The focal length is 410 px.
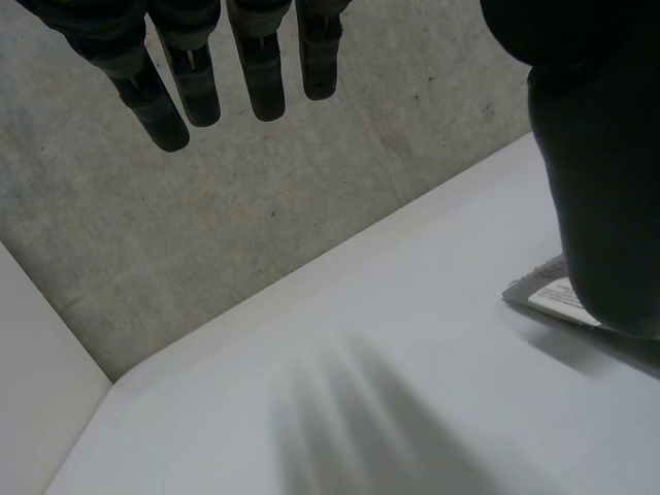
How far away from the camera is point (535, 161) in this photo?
55.7 cm

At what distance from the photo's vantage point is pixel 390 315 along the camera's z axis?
362 millimetres

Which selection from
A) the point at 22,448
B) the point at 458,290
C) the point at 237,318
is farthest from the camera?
the point at 237,318

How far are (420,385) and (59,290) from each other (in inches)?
23.12

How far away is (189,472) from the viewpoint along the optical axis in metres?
0.29

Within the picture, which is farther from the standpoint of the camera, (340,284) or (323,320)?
(340,284)

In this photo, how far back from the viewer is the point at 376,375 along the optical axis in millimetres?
286

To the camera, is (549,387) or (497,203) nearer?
(549,387)

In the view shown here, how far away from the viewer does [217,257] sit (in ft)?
2.14

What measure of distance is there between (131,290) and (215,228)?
0.16 m

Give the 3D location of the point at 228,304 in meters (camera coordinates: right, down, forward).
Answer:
(-0.169, 0.088, 0.665)

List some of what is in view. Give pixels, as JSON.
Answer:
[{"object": "label", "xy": [551, 295]}]

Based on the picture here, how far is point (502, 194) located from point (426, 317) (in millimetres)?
249

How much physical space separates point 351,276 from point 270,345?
135 millimetres

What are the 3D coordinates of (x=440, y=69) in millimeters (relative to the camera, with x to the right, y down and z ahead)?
(185, -306, 680)

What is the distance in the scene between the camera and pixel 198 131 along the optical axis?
2.012 ft

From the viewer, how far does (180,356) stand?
565 millimetres

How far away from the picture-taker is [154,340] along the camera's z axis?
2.133 ft
